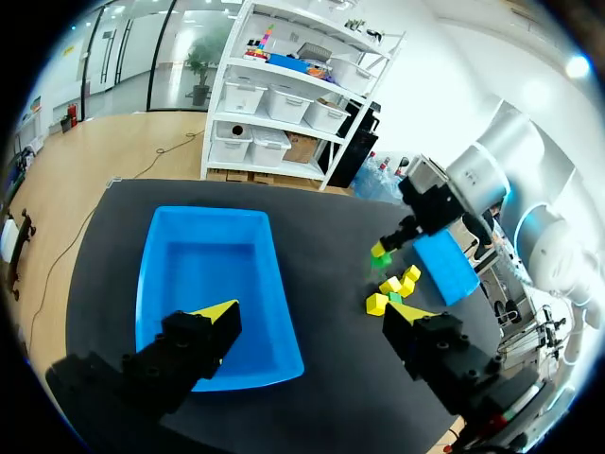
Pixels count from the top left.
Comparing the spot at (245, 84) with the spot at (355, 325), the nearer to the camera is the spot at (355, 325).
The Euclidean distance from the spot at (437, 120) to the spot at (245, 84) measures 2607 millimetres.
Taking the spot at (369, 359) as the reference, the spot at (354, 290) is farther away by 88 millimetres.
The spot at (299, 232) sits 394 millimetres from the camera.
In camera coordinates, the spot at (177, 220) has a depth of 240 millimetres.
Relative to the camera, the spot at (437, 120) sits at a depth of 2133 millimetres.
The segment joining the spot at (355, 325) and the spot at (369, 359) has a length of 65 millimetres.
